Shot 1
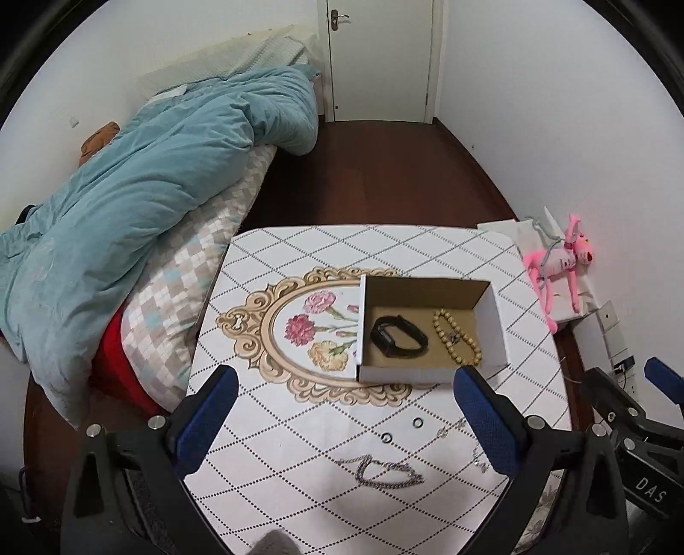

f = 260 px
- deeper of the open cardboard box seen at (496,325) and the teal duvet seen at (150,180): The teal duvet
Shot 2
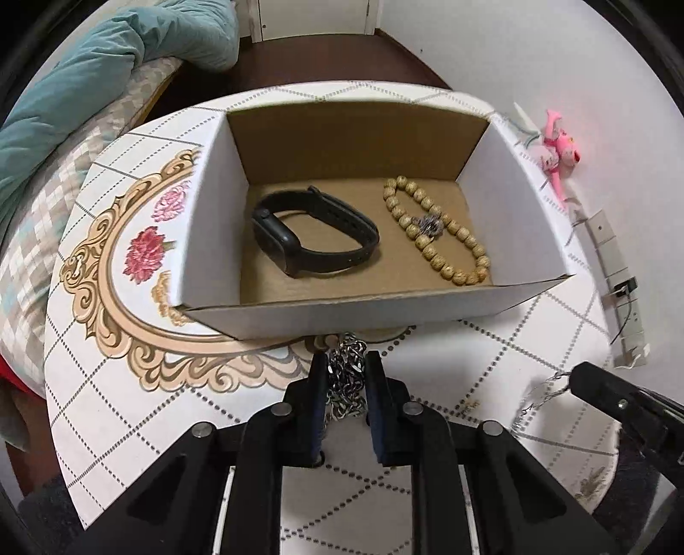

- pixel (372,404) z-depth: 9 cm
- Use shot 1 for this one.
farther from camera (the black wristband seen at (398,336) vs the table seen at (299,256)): The table
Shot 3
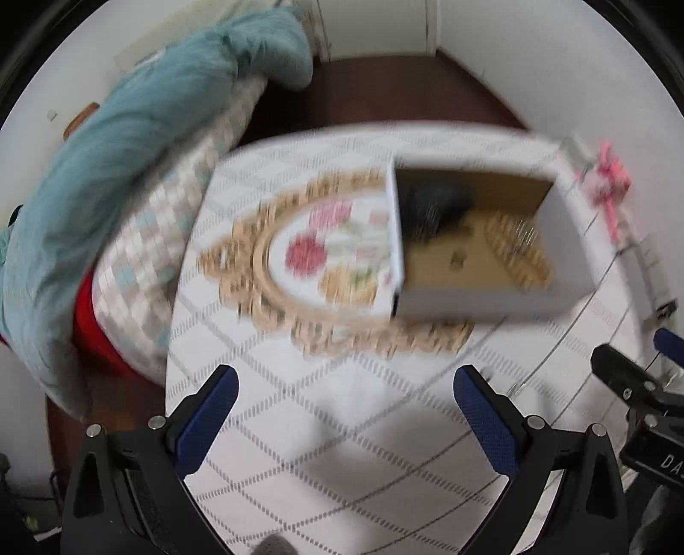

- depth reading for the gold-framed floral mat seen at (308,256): 26 cm
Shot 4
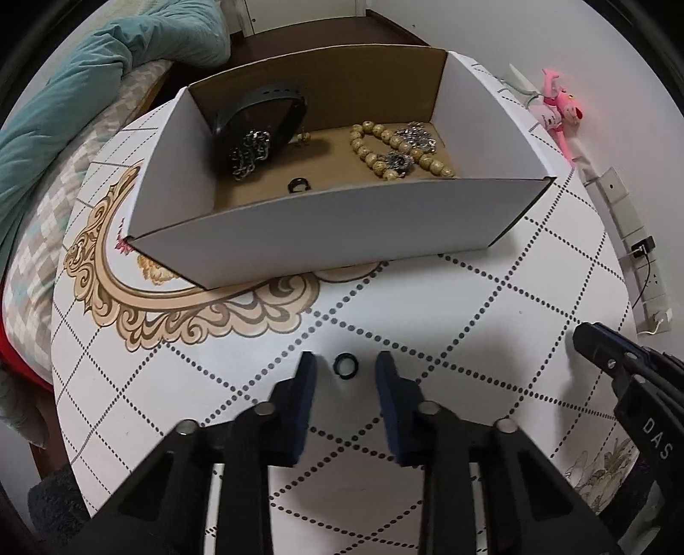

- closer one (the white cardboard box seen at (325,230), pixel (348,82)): The white cardboard box seen at (325,230)
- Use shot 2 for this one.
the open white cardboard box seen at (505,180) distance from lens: 14 cm
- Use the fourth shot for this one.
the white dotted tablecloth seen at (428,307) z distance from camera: 14 cm
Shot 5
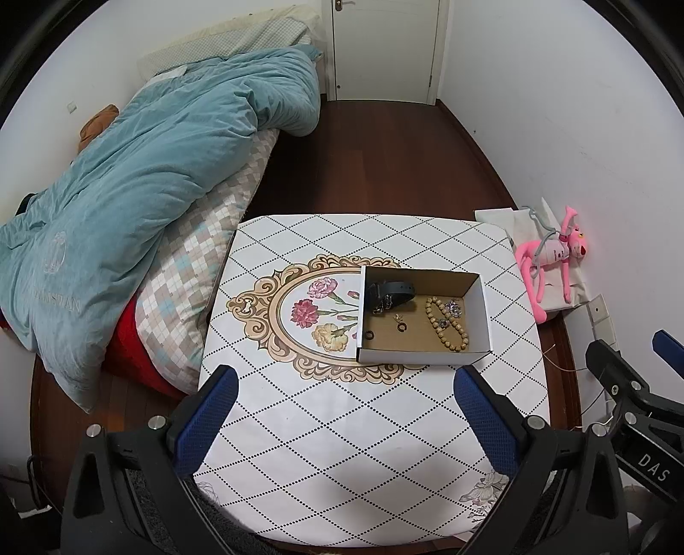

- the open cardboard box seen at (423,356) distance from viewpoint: 32 cm
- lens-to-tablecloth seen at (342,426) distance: 32 cm
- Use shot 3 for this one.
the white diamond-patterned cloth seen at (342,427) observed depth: 19 cm
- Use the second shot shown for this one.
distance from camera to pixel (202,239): 10 cm
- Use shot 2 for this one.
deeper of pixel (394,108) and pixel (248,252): Pixel (248,252)
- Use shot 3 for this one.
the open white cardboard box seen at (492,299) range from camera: 16 cm
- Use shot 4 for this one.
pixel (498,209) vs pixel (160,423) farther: Pixel (160,423)
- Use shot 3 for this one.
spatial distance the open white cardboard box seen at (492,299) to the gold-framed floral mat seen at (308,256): 17 cm
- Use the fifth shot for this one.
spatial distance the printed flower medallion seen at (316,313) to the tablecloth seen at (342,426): 17 cm
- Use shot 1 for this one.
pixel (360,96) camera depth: 172 cm
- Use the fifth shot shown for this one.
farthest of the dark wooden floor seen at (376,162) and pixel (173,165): The dark wooden floor seen at (376,162)
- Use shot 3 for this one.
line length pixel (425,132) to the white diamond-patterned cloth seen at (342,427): 38 cm
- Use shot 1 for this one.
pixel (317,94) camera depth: 169 cm
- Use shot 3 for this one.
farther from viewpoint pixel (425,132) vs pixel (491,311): Pixel (425,132)
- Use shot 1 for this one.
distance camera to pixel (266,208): 123 cm
